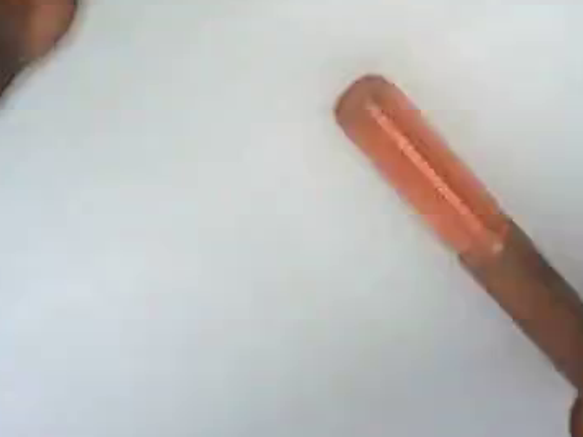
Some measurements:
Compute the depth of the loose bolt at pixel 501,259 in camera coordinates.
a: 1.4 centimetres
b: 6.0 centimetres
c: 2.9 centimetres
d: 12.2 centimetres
d
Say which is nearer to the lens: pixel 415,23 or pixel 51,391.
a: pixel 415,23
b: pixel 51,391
a
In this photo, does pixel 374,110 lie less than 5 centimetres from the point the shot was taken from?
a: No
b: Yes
a
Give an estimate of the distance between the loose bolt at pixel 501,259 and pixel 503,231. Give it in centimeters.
0.5 centimetres
